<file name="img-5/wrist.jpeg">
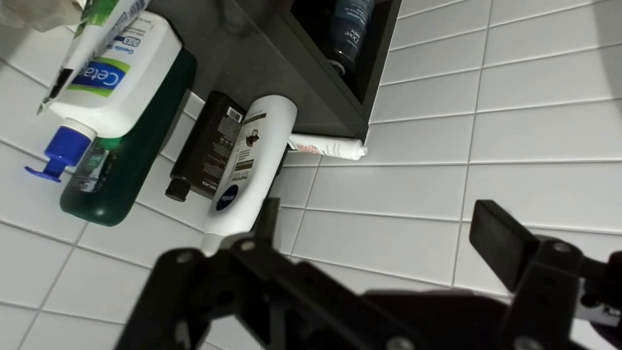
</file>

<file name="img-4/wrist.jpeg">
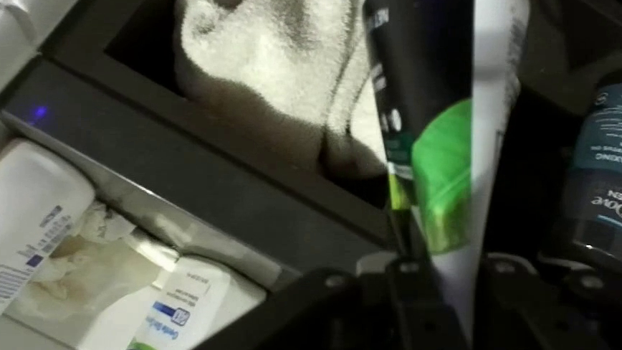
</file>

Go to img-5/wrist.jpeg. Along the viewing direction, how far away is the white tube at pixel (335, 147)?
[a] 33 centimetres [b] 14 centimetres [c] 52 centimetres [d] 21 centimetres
c
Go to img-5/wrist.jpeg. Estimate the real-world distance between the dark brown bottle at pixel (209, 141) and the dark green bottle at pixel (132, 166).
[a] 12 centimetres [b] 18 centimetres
a
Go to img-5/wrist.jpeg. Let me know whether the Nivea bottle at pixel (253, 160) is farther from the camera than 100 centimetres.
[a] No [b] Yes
a
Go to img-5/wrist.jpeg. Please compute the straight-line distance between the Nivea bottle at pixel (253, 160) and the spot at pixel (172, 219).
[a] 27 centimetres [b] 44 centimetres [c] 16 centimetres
c
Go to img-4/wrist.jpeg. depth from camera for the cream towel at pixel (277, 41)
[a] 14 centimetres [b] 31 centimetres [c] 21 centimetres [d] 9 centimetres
b
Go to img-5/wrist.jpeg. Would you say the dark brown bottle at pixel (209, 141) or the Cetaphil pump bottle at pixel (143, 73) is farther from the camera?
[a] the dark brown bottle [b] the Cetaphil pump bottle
a
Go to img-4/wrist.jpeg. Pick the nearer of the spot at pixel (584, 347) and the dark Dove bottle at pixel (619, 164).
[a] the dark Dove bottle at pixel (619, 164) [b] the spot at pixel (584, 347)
b
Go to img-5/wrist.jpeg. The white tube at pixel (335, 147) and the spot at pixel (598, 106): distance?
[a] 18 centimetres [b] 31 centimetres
b
